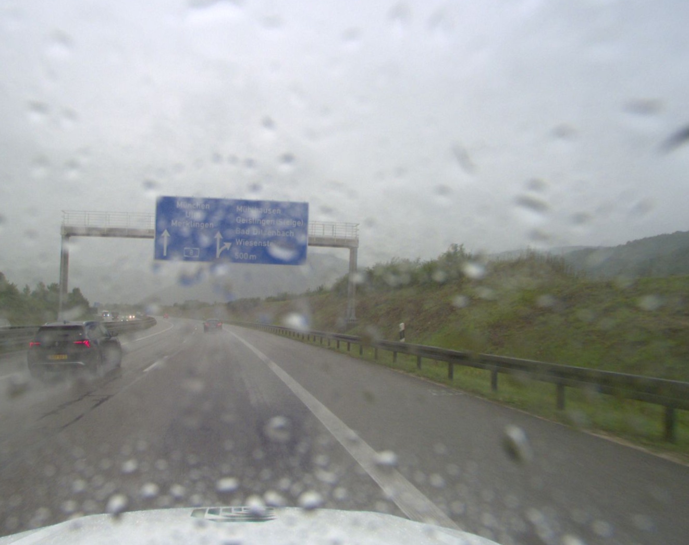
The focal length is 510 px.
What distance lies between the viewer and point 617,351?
1379 centimetres

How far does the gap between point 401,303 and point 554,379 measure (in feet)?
90.8

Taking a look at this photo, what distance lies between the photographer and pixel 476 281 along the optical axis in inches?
1225

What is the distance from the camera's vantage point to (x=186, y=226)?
3476 cm

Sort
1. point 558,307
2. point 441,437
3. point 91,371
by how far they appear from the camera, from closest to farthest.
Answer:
point 441,437, point 91,371, point 558,307

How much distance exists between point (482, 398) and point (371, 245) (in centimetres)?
2753

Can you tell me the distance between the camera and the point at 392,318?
33.4 m

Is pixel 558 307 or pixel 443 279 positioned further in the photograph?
pixel 443 279

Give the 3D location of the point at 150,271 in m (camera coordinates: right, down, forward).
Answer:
(-13.78, -0.15, 33.80)

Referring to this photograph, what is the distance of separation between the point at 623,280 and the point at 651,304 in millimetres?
3026

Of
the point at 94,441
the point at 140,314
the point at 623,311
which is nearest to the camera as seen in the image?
the point at 94,441

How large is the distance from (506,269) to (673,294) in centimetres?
1465

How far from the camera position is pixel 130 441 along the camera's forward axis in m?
5.69

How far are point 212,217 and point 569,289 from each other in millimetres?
23220

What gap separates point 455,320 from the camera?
25.2 m

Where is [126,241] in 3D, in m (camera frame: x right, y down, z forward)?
(-15.32, -2.25, 33.19)

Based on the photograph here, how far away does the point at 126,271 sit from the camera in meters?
33.2

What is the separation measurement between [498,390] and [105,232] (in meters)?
30.0

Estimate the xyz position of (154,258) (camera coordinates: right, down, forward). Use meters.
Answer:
(-13.58, -1.05, 33.98)

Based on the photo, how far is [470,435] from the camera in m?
6.68

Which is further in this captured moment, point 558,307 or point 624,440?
point 558,307

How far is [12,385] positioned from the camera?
9.79 m
